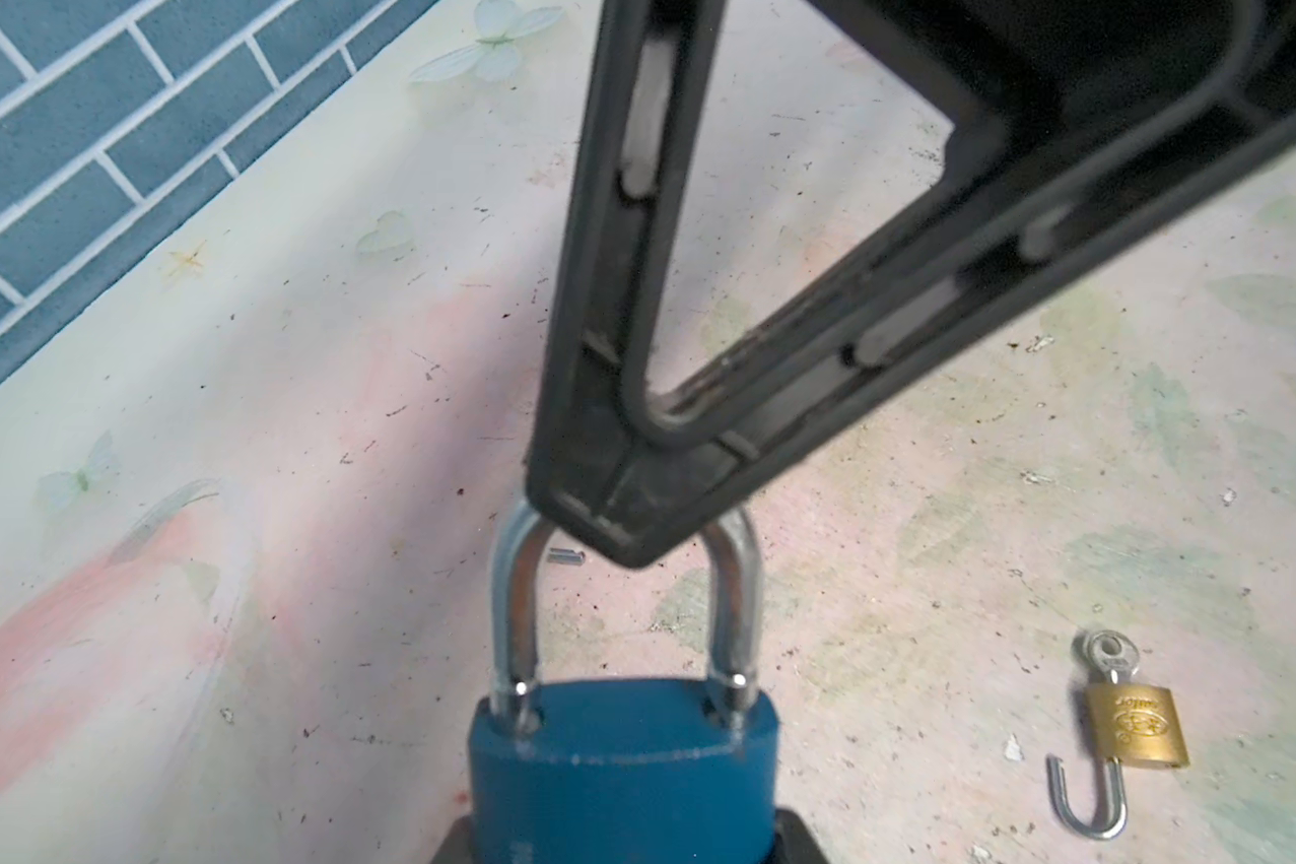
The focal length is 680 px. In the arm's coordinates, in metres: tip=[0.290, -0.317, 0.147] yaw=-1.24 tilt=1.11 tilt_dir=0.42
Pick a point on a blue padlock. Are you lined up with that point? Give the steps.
Blue padlock: pixel (623, 777)
Where the gripper would land if it went straight down: (615, 843)
Error right in the picture ≈ 0.006 m
Error up in the picture ≈ 0.002 m
Picture right, in the arm's axes = (cos(yaw), sin(yaw)) = (cos(-1.24), sin(-1.24)) = (0.325, -0.946)
Picture up, in the arm's axes = (-sin(yaw), cos(yaw)) = (0.946, 0.325)
Move = error right * picture right + error up * picture up = 0.006 * (0.325, -0.946) + 0.002 * (0.946, 0.325) = (0.004, -0.005) m
Target = tip + move = (0.290, -0.317) + (0.004, -0.005) = (0.294, -0.322) m
Length of the move = sqrt(0.004^2 + (-0.005)^2) = 0.006 m
Lined up (within 0.02 m)? 0.006 < 0.02, so yes
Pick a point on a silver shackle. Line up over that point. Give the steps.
Silver shackle: pixel (522, 570)
Where the gripper would land if it went straight down: (615, 843)
Error right in the picture ≈ -0.004 m
Error up in the picture ≈ 0.020 m
Picture right, in the arm's axes = (cos(yaw), sin(yaw)) = (cos(-1.24), sin(-1.24)) = (0.325, -0.946)
Picture up, in the arm's axes = (-sin(yaw), cos(yaw)) = (0.946, 0.325)
Move = error right * picture right + error up * picture up = -0.004 * (0.325, -0.946) + 0.020 * (0.946, 0.325) = (0.018, 0.010) m
Target = tip + move = (0.290, -0.317) + (0.018, 0.010) = (0.308, -0.307) m
Length of the move = sqrt(0.018^2 + 0.010^2) = 0.021 m
Already lined up (within 0.02 m)? 0.021 >= 0.02, so no
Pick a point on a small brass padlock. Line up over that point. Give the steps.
Small brass padlock: pixel (1131, 713)
Where the gripper would land if it went straight down: (615, 843)
Error right in the picture ≈ 0.130 m
Error up in the picture ≈ 0.043 m
Picture right, in the arm's axes = (cos(yaw), sin(yaw)) = (cos(-1.24), sin(-1.24)) = (0.325, -0.946)
Picture up, in the arm's axes = (-sin(yaw), cos(yaw)) = (0.946, 0.325)
Move = error right * picture right + error up * picture up = 0.130 * (0.325, -0.946) + 0.043 * (0.946, 0.325) = (0.083, -0.109) m
Target = tip + move = (0.290, -0.317) + (0.083, -0.109) = (0.373, -0.426) m
Length of the move = sqrt(0.083^2 + (-0.109)^2) = 0.137 m
Already lined up (within 0.02 m)? 0.137 >= 0.02, so no
